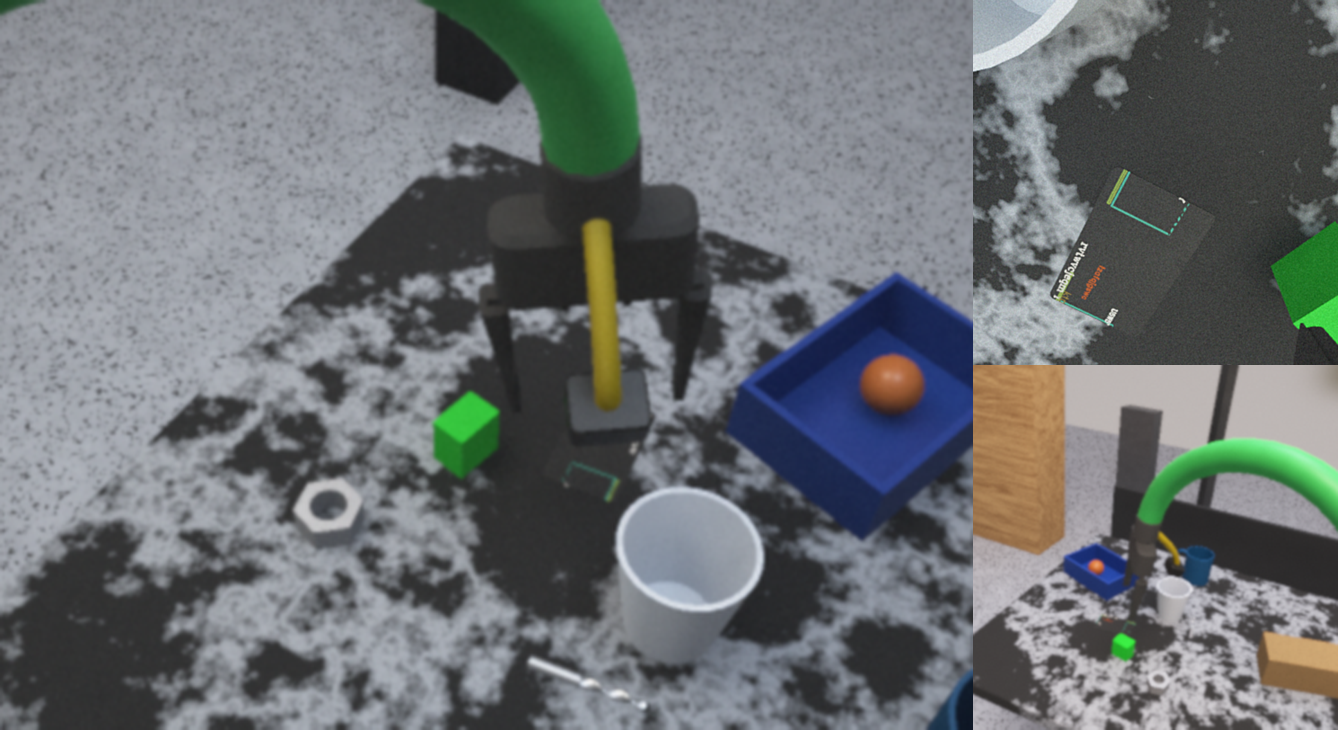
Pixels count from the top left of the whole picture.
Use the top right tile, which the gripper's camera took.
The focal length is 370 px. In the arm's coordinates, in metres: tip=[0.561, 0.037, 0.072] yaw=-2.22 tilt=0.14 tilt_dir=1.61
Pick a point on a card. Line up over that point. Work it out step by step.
Card: pixel (1129, 252)
Spot straight below the gripper: (1151, 218)
Offset right in the image ≈ -0.010 m
Offset up in the image ≈ -0.019 m
Image right, in the arm's axes = (cos(yaw), sin(yaw)) = (cos(-2.22), sin(-2.22)) = (-0.605, -0.797)
Image up, in the arm's axes = (-sin(yaw), cos(yaw)) = (0.797, -0.605)
Move = offset right × image right + offset up × image up = -0.010 × (-0.605, -0.797) + (-0.019) × (0.797, -0.605) = (-0.009, 0.019) m
Goal = tip + move = (0.561, 0.037) + (-0.009, 0.019) = (0.552, 0.056) m
Distance to move = √((-0.009)² + 0.019²) = 0.021 m
Lined up before the move (within 0.02 m)? 0.021 ≥ 0.02, so no
